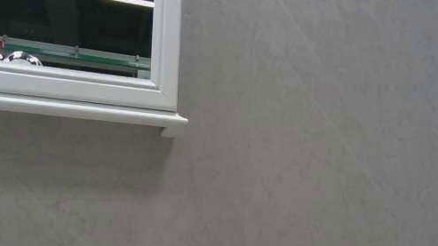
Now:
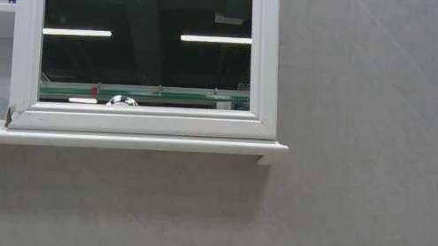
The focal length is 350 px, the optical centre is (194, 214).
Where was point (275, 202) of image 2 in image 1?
[178, 176]
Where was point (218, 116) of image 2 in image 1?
[115, 83]
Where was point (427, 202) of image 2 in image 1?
[316, 179]
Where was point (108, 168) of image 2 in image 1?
out of view
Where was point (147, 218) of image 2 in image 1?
[42, 189]
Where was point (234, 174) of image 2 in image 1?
[136, 146]
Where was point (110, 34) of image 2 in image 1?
out of view
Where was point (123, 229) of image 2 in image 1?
[14, 201]
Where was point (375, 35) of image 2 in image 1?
[278, 15]
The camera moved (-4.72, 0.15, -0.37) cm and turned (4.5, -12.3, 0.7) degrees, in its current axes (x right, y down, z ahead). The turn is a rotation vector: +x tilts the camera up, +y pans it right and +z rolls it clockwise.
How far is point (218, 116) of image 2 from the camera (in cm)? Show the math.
Same point in image 1: (115, 83)
Lens distortion: small
With the camera's turn undone = (115, 83) rotated by (-4.5, 12.3, -0.7) degrees = (191, 117)
Disparity in x = 191 − 218 = -27 px
Pixels from centre = 191 − 194 = -3 px
Depth = (focal length × move right − pixels from centre × move ahead) / disparity = (350 × (-4.72) − (-3) × (-0.37)) / (-27) = (-1652 − 1.11) / (-27) = -1653.11 / (-27) = 61.2 cm
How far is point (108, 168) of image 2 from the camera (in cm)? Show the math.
Same point in image 1: out of view, so can't triangulate
Depth by eye ≈ 72.0 cm
